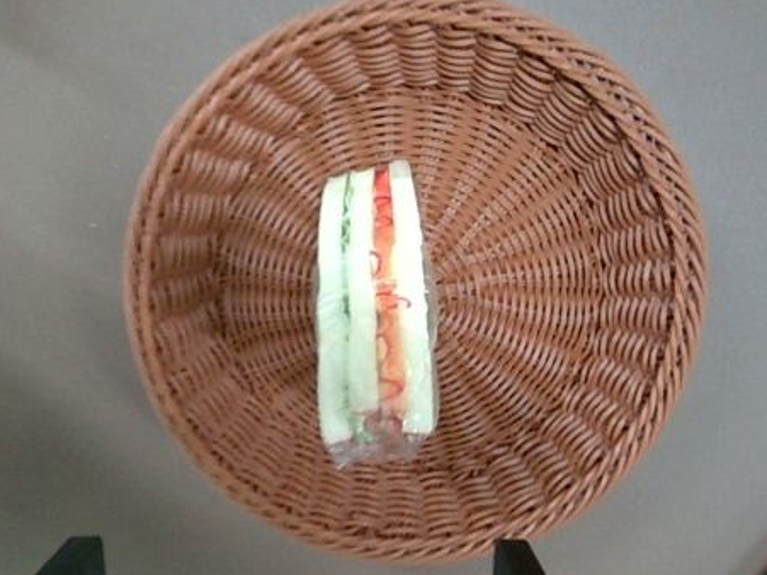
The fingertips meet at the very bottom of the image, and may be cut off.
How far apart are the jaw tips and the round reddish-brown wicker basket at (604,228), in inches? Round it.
10
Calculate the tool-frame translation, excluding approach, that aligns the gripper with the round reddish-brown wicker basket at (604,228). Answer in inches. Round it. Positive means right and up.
6, 3
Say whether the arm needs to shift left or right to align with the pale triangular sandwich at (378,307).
right
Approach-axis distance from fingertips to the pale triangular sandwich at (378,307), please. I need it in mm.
143
